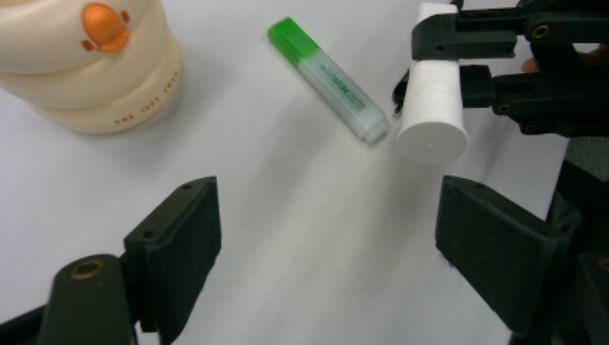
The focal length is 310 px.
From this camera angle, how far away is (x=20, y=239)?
0.628 feet

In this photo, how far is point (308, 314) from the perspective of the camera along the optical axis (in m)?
0.191

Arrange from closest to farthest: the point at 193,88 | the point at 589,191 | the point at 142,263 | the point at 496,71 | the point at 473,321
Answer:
the point at 142,263 < the point at 473,321 < the point at 193,88 < the point at 496,71 < the point at 589,191

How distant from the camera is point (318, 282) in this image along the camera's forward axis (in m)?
0.198

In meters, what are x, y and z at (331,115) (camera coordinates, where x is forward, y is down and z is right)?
(0.239, -0.044, 0.020)

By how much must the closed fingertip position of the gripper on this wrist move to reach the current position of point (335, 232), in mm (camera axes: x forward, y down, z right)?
(96, 32, 11)

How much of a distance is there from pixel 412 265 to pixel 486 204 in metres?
0.140

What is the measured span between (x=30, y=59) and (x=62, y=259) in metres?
0.117

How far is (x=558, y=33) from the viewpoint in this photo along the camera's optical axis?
138 millimetres

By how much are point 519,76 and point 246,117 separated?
17.0 cm

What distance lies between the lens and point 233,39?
0.255 metres

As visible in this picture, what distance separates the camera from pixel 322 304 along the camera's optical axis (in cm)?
19.4

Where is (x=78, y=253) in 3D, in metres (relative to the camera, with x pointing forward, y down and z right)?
(0.191, 0.050, -0.140)

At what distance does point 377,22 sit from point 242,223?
20.7 centimetres

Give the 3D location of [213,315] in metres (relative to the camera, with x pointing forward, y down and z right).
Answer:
(0.187, 0.086, -0.055)

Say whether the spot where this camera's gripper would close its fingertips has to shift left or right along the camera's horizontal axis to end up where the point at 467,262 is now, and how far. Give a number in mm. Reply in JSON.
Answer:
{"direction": "right", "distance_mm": 37}

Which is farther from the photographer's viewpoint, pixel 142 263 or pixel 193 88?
pixel 193 88

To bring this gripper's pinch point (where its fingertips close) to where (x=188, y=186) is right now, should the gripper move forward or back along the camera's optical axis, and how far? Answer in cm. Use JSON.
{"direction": "back", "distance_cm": 2.1}

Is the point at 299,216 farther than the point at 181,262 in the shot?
Yes

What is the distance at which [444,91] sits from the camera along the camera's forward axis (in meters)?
0.148

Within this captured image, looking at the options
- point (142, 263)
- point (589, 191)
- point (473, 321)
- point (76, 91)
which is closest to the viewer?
point (142, 263)

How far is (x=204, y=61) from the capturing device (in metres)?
0.246

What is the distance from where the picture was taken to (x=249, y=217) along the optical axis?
0.683ft

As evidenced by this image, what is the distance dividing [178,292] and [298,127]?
17.5cm

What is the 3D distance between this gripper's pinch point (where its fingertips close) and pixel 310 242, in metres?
0.100

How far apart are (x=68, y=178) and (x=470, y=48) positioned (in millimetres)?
252

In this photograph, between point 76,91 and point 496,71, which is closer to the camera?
point 76,91
